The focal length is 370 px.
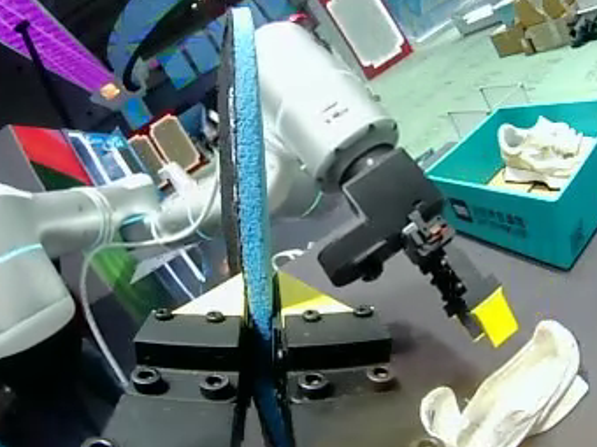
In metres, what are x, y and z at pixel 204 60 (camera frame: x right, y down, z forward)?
(-1.982, -3.419, 7.146)

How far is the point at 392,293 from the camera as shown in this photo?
0.743 metres

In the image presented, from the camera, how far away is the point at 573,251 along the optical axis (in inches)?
18.42

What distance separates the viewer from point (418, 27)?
7.125 metres

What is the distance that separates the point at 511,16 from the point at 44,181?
6.699 m

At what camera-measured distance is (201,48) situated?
7.066m

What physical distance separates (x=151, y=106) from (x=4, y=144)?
4.074m

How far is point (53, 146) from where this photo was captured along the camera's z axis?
5.082 metres

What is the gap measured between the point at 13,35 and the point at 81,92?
86.38 inches

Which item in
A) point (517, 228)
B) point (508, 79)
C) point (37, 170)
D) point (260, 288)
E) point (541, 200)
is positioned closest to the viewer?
point (260, 288)

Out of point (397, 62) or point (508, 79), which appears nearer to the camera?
point (508, 79)

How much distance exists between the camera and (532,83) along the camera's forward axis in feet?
9.658

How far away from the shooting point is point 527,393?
1.063 feet

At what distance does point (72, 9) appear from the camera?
20.269 ft

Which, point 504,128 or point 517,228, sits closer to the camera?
point 517,228

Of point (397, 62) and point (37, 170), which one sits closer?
point (37, 170)

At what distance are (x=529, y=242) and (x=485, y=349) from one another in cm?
19.3

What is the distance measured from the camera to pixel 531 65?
3.263m

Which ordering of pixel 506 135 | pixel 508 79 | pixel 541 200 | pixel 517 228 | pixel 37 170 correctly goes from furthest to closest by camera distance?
pixel 37 170, pixel 508 79, pixel 506 135, pixel 517 228, pixel 541 200

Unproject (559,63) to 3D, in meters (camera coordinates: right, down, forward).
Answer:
(2.701, -1.400, 2.836)

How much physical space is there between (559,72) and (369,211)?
3682mm

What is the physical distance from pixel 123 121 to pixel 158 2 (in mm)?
2914

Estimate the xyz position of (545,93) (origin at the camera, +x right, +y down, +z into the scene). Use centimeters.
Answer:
(222.1, -99.0, 262.7)
